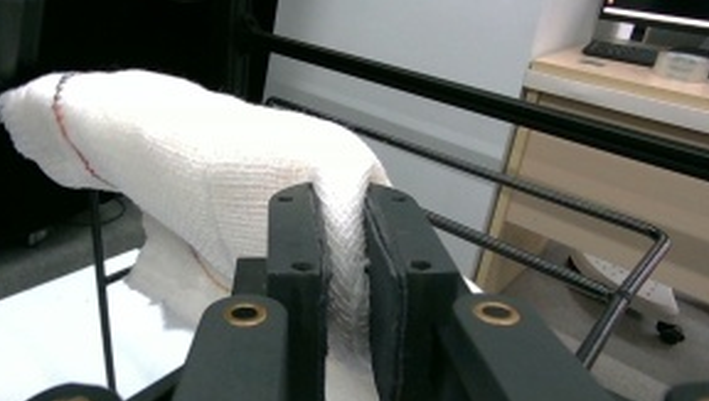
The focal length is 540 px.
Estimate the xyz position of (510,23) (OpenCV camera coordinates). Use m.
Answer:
(0.354, -0.408, 1.273)

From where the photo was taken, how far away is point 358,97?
1592 millimetres

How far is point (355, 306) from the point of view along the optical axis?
96 mm

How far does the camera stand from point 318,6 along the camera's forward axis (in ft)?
5.16

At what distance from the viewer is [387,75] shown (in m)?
1.16

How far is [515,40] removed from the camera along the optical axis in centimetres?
127.7

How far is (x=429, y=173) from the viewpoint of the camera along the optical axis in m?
1.52

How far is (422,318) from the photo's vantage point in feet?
0.26

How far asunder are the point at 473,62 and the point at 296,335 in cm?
135.3

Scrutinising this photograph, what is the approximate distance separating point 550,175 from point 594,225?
152mm

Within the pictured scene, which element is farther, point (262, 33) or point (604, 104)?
point (262, 33)

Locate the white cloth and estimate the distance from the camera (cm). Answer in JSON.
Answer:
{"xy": [200, 166], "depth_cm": 12.9}

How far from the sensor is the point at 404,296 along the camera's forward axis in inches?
3.05

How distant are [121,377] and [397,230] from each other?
419 mm

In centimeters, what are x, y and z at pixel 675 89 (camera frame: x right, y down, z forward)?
(64.4, -22.5, 116.0)

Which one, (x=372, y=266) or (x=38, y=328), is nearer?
(x=372, y=266)

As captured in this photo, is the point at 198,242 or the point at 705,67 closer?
the point at 198,242

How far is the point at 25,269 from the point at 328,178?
1719 millimetres
